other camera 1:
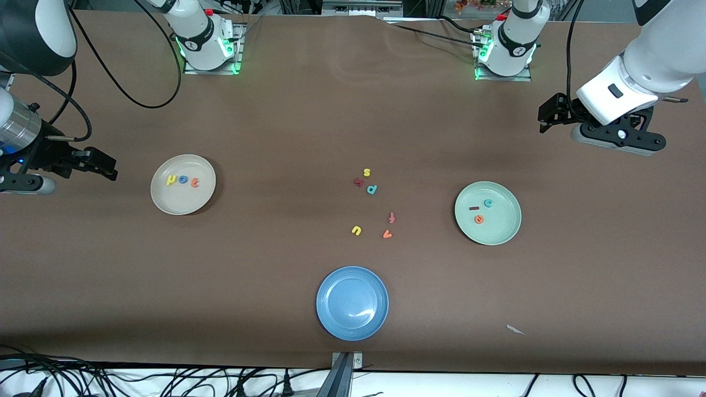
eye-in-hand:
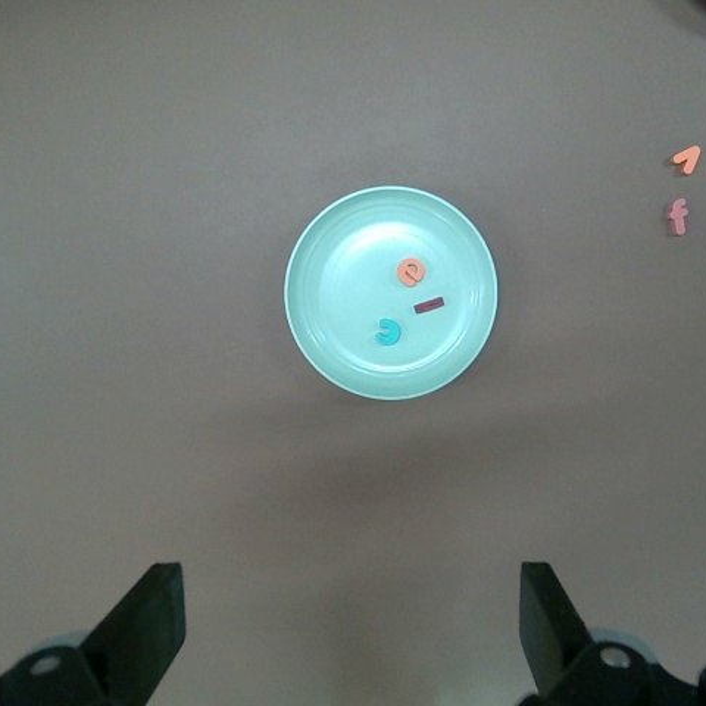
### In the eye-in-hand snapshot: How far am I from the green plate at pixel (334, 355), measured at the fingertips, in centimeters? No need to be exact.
39

